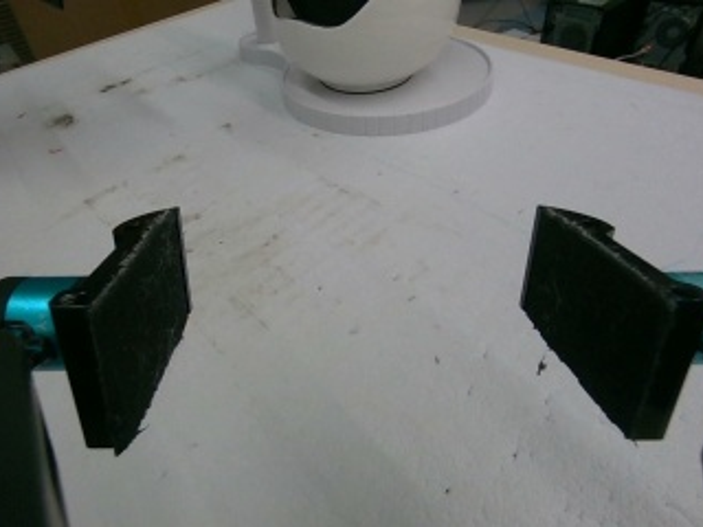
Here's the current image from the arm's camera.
### Give the depth of the spot at pixel [346, 154] relative to the camera. Use a full sentence.
The camera sees the spot at pixel [346, 154] at a depth of 32.0 centimeters.

### Now find how far the spot at pixel [113, 341] is from the white bowl stand located at [385, 110]. Use a full sentence.
Measured point to point, the white bowl stand located at [385, 110] and the spot at pixel [113, 341] are 29.0 centimeters apart.

### The white bowl stand located at [385, 110] is it farther from camera than the spot at pixel [251, 75]?
no

### Identify whichever of the spot at pixel [587, 93] and the spot at pixel [113, 341] lies farther from the camera. Use a full sentence.
Between the spot at pixel [113, 341] and the spot at pixel [587, 93], the one that lies farther from the camera is the spot at pixel [587, 93].

